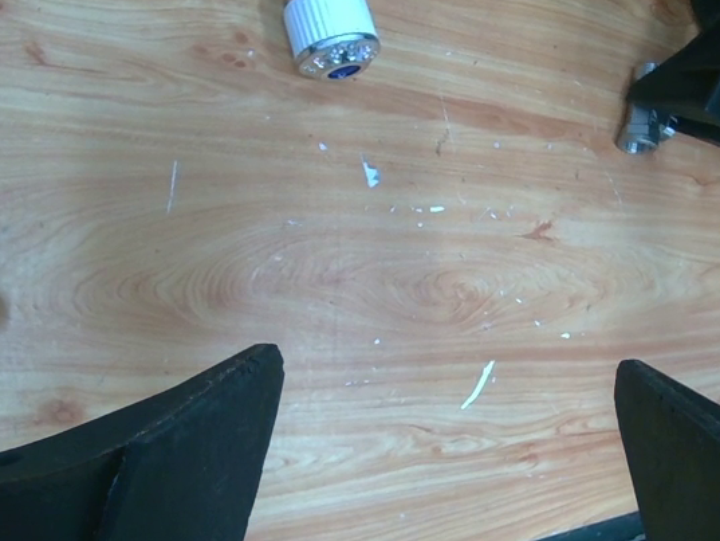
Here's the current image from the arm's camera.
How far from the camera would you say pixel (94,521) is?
~3.1 inches

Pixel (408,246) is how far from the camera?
~12.3 inches

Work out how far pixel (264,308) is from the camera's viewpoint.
~11.2 inches

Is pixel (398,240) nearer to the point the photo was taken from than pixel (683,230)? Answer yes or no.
yes

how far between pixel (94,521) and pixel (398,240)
~9.5 inches

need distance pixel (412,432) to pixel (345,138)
~6.4 inches

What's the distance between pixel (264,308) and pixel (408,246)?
~3.2 inches

